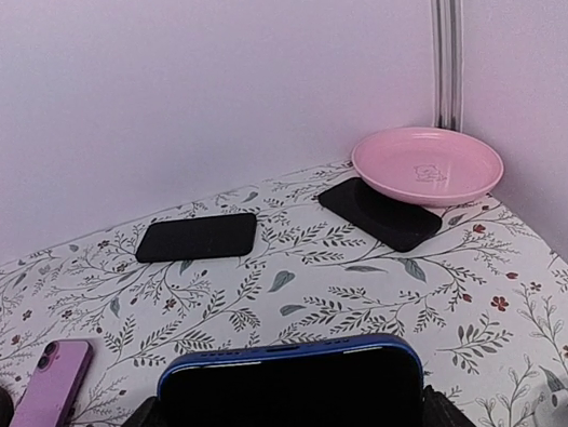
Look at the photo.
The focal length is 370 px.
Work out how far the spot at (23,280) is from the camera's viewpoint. 436 millimeters
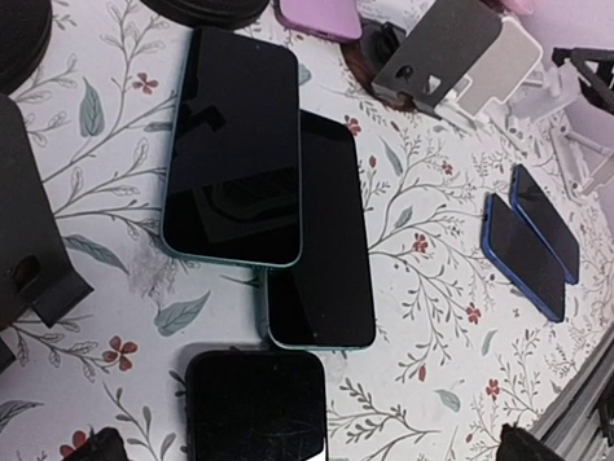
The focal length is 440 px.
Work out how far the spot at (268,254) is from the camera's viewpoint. 213 millimeters
